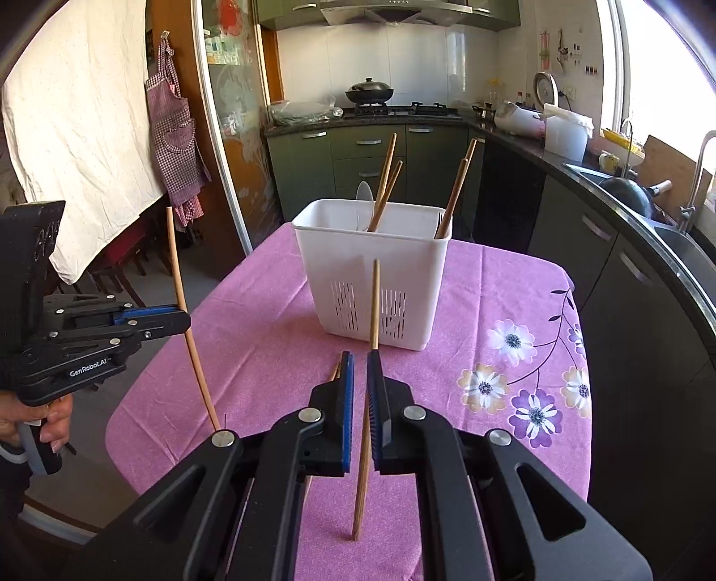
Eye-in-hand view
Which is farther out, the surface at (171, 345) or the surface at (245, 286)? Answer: The surface at (245, 286)
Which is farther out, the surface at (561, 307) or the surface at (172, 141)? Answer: The surface at (172, 141)
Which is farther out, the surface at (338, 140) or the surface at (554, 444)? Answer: The surface at (338, 140)
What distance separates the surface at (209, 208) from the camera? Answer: 125 cm
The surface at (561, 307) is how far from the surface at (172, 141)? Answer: 145 cm
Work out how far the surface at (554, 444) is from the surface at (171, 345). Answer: 52 cm
